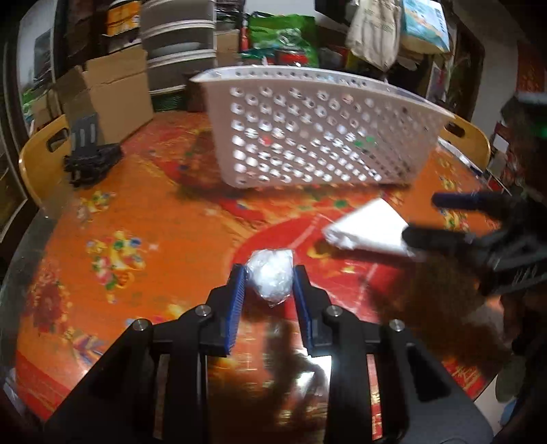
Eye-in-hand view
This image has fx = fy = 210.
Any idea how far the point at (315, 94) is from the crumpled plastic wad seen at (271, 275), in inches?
5.4 inches.
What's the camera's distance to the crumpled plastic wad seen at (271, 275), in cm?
10.7 centimetres.
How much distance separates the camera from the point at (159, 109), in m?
0.510 metres.
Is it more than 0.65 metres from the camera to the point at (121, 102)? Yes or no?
No.
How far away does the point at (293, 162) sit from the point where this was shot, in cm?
19.7 centimetres.
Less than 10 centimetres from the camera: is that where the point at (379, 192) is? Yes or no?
No.
